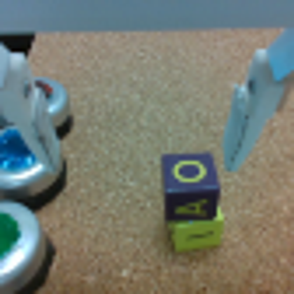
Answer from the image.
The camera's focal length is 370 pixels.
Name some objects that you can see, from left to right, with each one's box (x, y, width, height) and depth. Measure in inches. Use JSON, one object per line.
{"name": "silver round container", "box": [0, 200, 46, 94], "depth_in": 9.4}
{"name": "silver round container", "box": [0, 154, 63, 46], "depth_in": 11.3}
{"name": "silver round container", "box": [35, 77, 35, 53], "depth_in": 13.7}
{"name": "yellow-green letter block", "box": [168, 206, 56, 46], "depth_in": 10.4}

